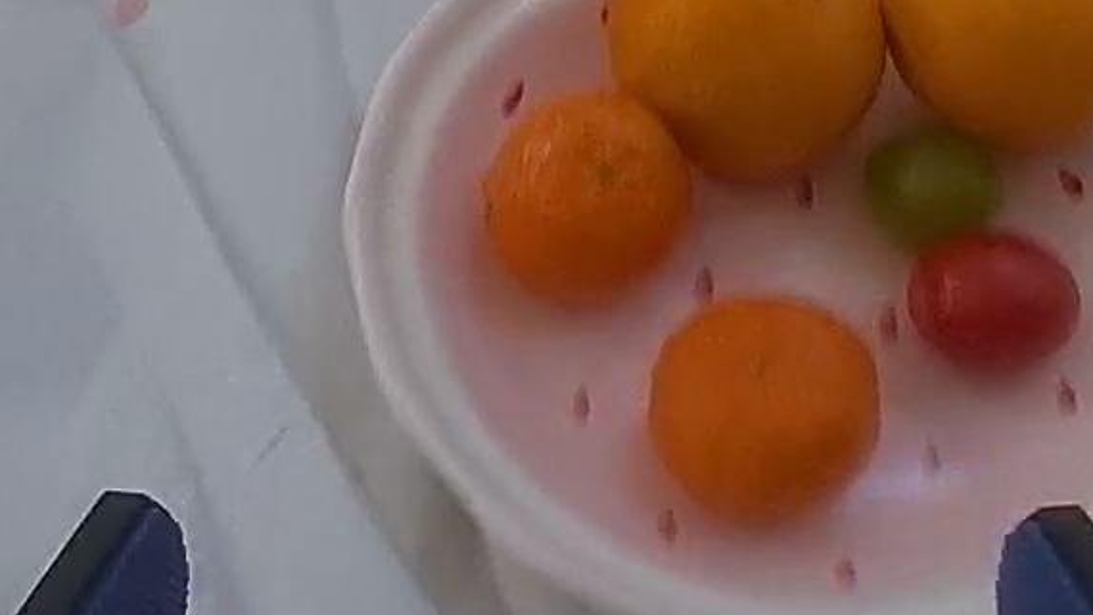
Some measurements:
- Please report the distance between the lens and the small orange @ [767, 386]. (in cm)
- 21.4 cm or so.
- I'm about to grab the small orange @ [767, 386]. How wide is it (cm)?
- Around 4.3 cm across.
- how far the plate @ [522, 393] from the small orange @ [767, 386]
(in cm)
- Around 5.3 cm.
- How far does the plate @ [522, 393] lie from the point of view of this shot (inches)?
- Its depth is about 9.4 in.
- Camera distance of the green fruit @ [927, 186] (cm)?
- 25.8 cm.
